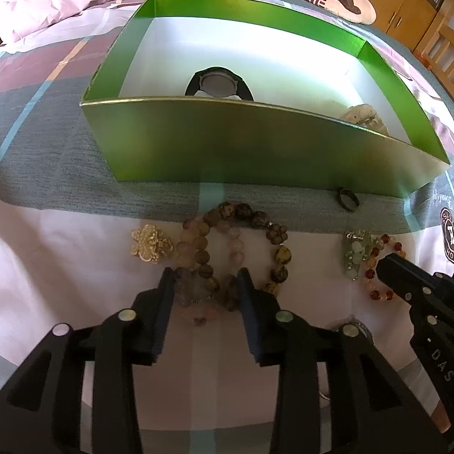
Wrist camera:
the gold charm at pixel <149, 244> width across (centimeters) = 2.4
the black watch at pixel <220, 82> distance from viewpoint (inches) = 6.3
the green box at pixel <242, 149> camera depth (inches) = 4.4
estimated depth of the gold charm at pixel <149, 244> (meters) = 0.128
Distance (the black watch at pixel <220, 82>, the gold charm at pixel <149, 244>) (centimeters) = 13.7
